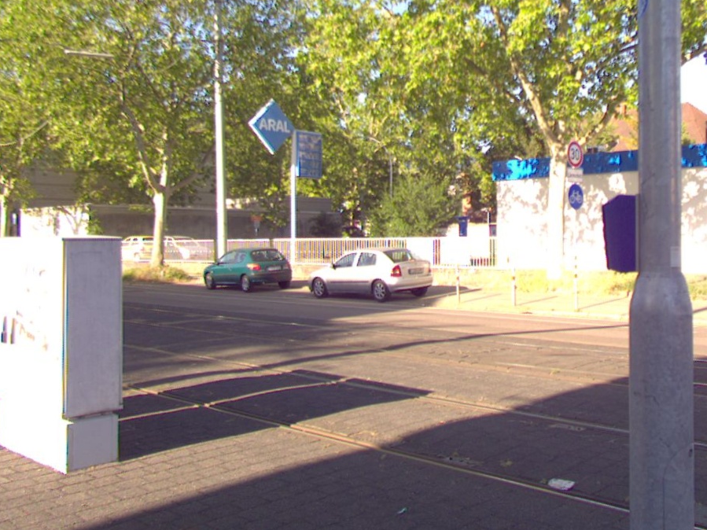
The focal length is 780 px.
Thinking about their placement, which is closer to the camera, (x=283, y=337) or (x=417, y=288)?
(x=283, y=337)

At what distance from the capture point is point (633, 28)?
1793mm

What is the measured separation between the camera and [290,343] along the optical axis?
11180mm

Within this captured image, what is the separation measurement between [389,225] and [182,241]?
14284 mm

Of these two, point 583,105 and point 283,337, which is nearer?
point 283,337

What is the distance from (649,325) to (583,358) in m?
6.36

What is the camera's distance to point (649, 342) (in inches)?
417

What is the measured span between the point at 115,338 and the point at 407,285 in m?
16.3

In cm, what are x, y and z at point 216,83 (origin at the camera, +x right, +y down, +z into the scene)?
(-632, -828, 3761)

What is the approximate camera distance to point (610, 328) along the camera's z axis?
13562 mm

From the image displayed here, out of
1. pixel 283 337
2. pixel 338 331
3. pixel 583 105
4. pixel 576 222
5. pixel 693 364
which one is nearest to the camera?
pixel 693 364

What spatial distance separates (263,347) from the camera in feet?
34.5

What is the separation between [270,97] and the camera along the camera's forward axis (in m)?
35.4

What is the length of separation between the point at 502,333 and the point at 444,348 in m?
2.53

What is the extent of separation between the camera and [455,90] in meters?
22.3

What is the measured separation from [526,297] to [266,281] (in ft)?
31.0

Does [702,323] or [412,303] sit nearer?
[702,323]

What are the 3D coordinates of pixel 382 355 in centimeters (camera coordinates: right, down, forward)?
(38, 107, 970)

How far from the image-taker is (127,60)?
3206 centimetres

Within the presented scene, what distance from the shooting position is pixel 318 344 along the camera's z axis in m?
10.9

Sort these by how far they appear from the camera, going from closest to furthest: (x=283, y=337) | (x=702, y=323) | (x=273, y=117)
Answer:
(x=283, y=337), (x=702, y=323), (x=273, y=117)

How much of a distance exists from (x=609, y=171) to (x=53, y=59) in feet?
66.5

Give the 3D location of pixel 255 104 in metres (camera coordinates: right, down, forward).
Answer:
(-4.04, -6.62, 33.80)
